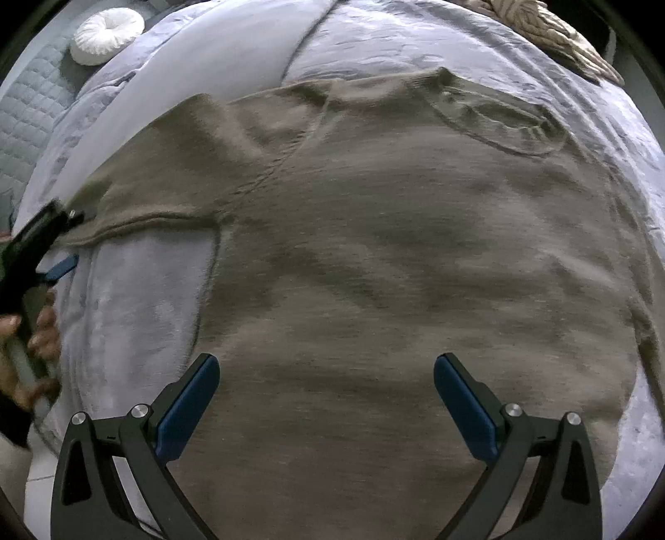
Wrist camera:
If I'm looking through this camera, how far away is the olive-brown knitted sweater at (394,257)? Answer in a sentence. It's about 157 mm away.
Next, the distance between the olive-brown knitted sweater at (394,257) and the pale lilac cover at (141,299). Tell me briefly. roughly 193 mm
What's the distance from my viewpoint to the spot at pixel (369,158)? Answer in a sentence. The depth is 176 mm.
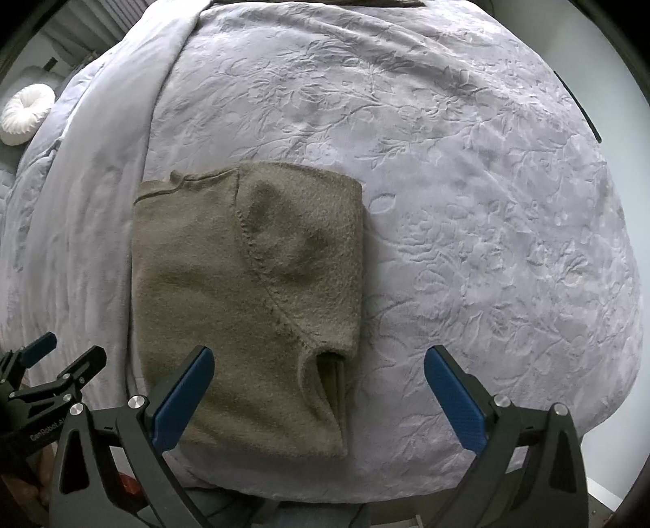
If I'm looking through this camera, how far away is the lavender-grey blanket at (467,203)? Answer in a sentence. It's about 206 mm away.
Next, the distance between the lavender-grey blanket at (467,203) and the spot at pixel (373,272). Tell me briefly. roughly 122 mm
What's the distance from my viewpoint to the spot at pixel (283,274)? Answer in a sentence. The depth is 191 mm.
